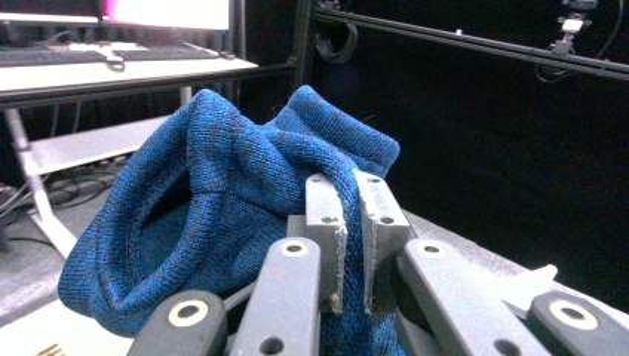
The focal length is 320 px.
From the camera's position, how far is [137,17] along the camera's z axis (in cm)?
148.4

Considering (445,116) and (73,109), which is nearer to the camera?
(445,116)

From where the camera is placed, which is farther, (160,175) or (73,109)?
(73,109)

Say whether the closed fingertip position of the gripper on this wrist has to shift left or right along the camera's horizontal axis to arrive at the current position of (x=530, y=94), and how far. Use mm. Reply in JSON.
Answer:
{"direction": "right", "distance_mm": 786}

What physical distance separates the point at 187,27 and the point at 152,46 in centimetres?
20.8

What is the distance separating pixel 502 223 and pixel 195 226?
152.0 cm

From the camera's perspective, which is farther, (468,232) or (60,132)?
(60,132)

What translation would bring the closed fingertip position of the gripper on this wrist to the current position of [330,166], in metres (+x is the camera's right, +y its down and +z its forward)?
(-0.004, -0.012, 0.002)

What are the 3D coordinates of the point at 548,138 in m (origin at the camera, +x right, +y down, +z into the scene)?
(0.868, -0.147, 1.188)

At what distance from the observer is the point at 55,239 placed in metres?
1.42

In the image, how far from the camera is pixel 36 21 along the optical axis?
4.271ft

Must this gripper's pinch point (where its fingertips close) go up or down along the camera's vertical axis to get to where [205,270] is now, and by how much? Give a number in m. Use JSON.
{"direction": "down", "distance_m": 0.025}

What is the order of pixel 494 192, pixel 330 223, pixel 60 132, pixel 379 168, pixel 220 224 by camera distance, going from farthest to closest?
pixel 60 132, pixel 494 192, pixel 379 168, pixel 220 224, pixel 330 223

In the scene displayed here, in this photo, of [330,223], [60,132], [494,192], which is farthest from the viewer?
[60,132]

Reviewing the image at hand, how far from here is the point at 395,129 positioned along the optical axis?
1527 millimetres

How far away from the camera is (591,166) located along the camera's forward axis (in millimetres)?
1137

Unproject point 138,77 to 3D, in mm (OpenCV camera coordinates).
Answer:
(-618, -353, 1124)

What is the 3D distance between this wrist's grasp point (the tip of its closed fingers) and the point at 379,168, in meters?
0.06

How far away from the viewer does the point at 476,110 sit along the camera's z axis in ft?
4.26

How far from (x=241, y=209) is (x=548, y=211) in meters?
1.48

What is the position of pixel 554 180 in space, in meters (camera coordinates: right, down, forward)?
(0.909, 0.007, 1.213)

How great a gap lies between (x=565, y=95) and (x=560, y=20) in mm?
255

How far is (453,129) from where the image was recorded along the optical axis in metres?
1.37

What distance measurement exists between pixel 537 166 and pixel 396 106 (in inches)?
24.30

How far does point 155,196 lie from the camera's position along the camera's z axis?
0.13m

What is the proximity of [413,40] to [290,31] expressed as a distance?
0.60 meters

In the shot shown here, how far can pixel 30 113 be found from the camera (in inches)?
60.38
